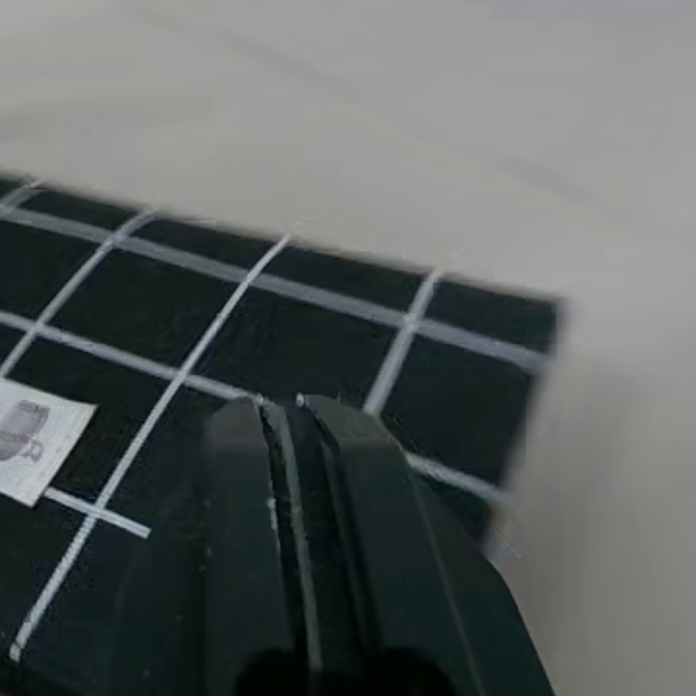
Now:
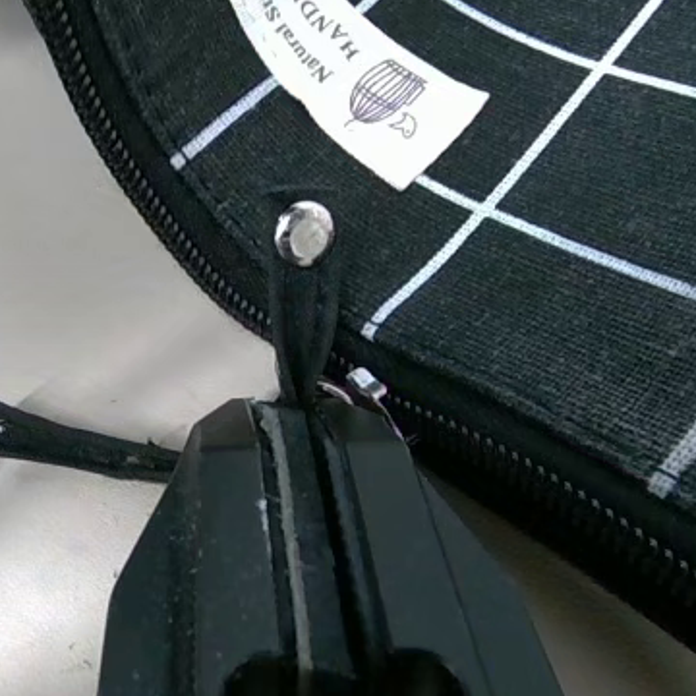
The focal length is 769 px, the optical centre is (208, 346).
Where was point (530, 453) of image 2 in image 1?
out of view
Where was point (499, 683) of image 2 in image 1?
on the gripper
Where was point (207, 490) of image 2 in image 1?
on the gripper
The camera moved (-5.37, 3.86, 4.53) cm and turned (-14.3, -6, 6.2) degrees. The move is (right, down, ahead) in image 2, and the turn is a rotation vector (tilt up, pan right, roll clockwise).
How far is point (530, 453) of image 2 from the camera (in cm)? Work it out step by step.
Same point in image 1: out of view, so can't triangulate
Estimated depth ≈ 8.5 cm
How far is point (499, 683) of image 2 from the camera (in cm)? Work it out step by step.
Same point in image 1: it moves with the camera, so can't triangulate
Estimated depth ≈ 5.7 cm
